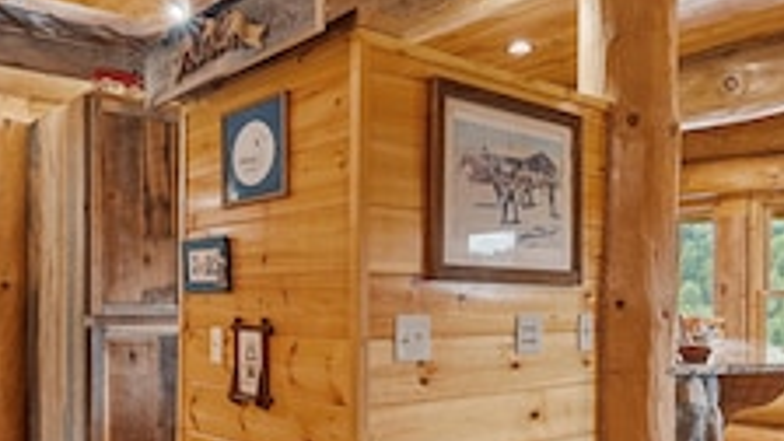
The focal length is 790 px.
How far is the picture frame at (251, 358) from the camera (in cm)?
243.4
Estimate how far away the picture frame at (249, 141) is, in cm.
242.2
